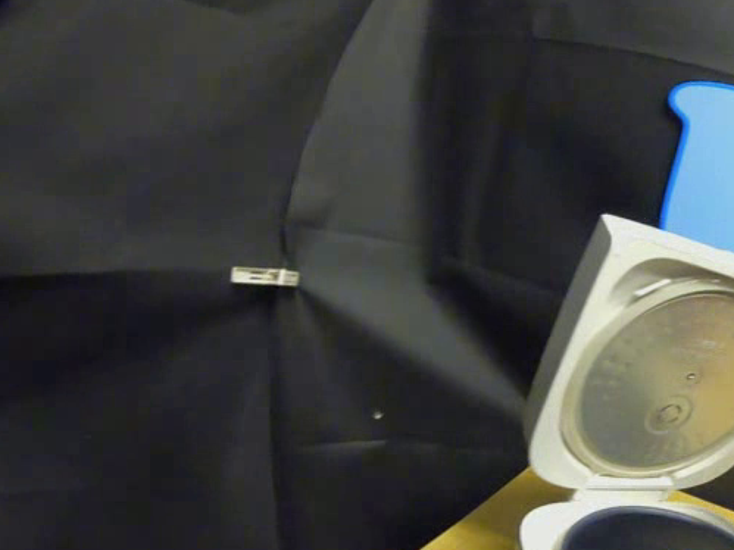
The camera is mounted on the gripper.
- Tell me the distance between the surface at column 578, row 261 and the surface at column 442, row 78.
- Approximately 0.382 metres.
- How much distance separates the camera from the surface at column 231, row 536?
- Approximately 0.633 metres.
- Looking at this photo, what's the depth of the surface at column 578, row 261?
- Approximately 0.565 metres.
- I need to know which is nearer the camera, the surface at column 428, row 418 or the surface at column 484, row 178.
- The surface at column 484, row 178.
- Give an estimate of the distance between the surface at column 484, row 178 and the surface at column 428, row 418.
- Approximately 0.448 metres.
